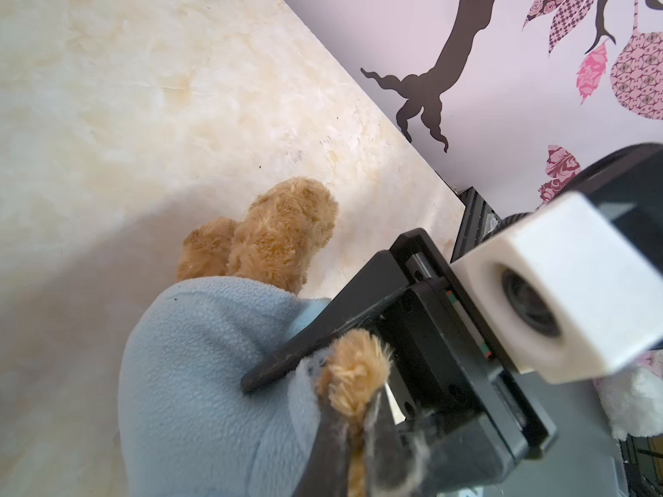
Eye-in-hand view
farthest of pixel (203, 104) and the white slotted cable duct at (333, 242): No white slotted cable duct visible
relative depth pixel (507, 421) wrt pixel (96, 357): -11 centimeters
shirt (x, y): (200, 365)
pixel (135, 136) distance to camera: 29 centimeters
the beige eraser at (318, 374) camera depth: No beige eraser in view
